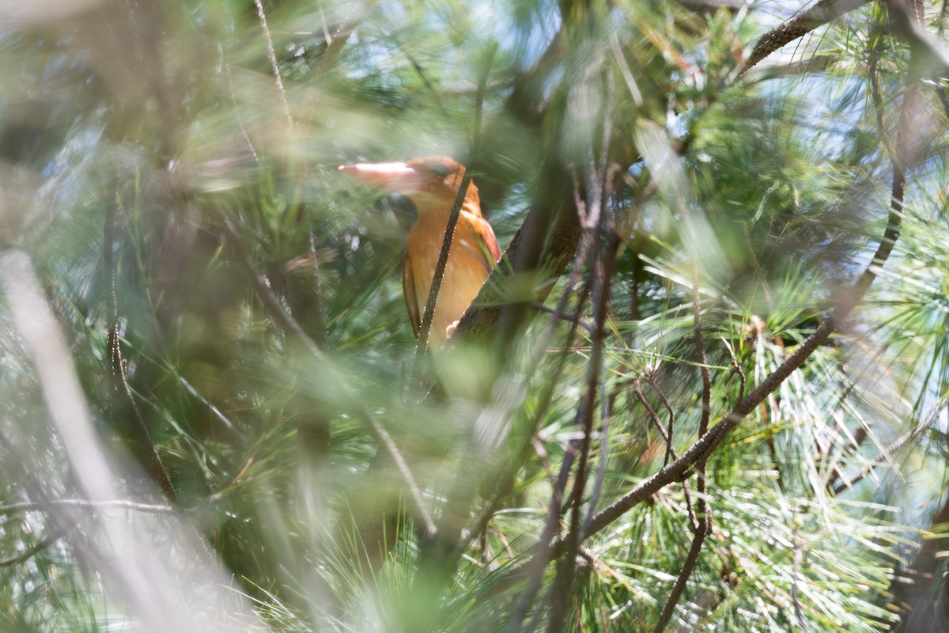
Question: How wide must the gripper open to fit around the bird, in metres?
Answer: Roughly 0.061 m

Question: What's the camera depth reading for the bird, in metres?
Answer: Roughly 0.830 m

